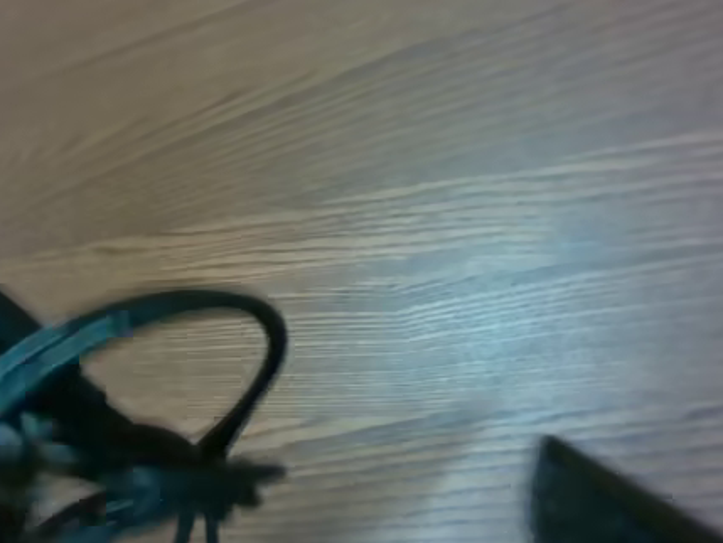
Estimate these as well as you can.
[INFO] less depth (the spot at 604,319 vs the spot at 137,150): spot at 604,319
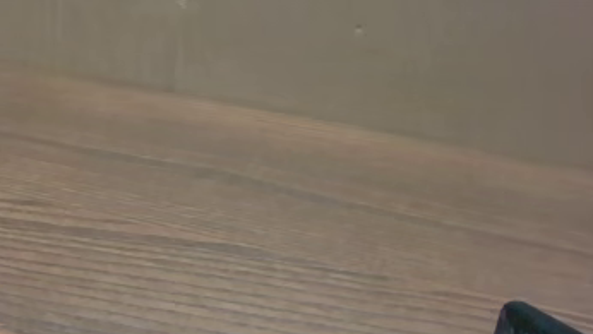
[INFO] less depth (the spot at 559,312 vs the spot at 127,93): spot at 559,312
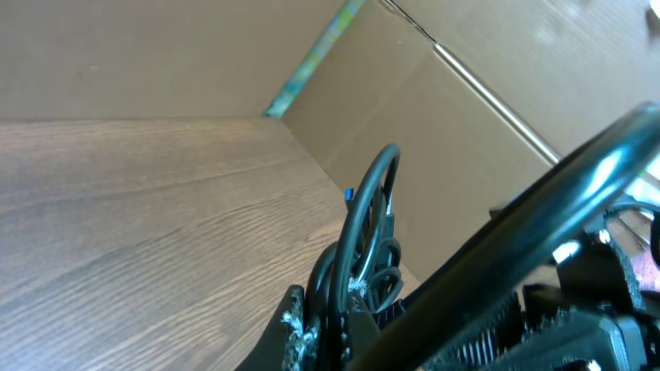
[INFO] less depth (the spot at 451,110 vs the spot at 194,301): spot at 194,301
